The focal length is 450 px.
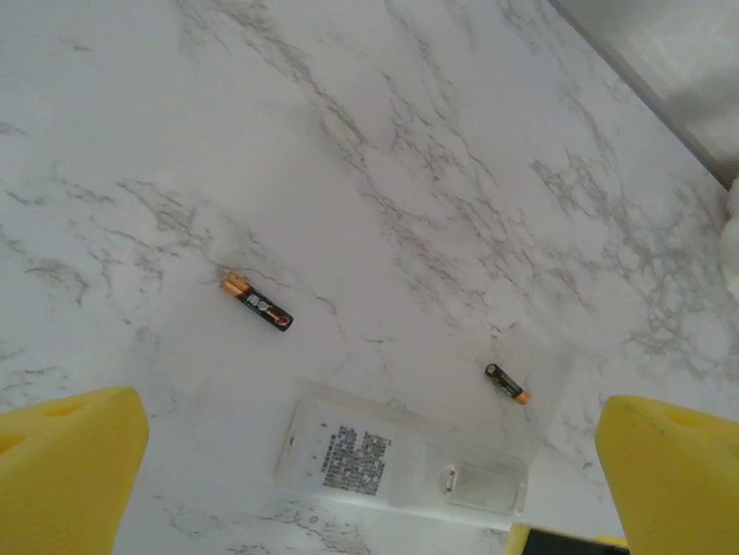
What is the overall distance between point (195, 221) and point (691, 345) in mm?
536

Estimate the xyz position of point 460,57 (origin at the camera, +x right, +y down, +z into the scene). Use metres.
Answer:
(0.072, -0.170, 0.351)

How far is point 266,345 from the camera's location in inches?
9.76

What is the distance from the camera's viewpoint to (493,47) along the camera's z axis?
1.222ft

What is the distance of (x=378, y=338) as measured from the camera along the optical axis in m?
0.286

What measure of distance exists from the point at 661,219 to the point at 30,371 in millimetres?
566

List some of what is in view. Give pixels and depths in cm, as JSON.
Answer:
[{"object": "remote control", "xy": [398, 460], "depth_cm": 26.3}]

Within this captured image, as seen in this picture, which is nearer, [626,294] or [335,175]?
[335,175]

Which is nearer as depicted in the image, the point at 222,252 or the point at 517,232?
the point at 222,252

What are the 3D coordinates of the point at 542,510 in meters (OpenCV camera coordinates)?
(0.136, 0.183, 0.350)

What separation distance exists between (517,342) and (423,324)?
9.5cm

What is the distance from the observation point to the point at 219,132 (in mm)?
246

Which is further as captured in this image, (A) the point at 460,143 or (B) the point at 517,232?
(B) the point at 517,232

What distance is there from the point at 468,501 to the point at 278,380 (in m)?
0.145

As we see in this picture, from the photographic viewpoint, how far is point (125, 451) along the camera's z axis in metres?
0.088

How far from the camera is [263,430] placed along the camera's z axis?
24.3 cm

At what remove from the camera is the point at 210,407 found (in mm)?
230

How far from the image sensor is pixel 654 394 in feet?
1.478
